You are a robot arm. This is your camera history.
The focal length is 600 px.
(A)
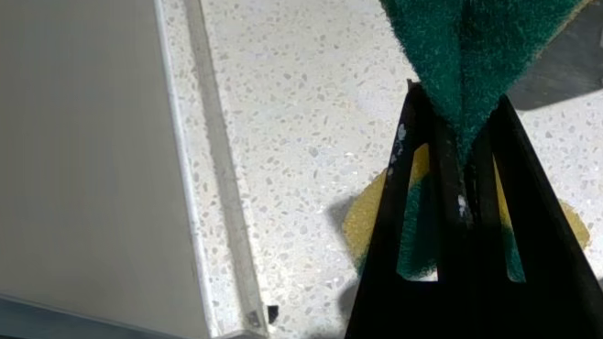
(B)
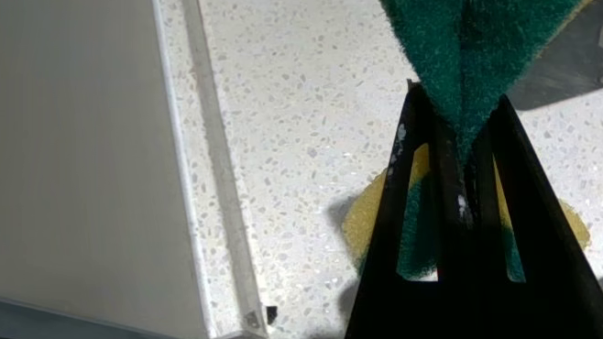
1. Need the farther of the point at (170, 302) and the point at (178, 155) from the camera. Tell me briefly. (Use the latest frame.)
The point at (178, 155), I'd say.
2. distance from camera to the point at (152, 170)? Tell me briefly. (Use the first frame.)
24.9 cm from the camera.
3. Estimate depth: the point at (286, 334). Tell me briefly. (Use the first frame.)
That's 28.8 cm.
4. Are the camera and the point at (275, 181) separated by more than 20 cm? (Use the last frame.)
Yes
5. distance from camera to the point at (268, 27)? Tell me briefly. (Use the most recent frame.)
That's 34.0 cm.
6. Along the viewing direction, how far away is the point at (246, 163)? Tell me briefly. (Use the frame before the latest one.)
Roughly 31.5 cm.
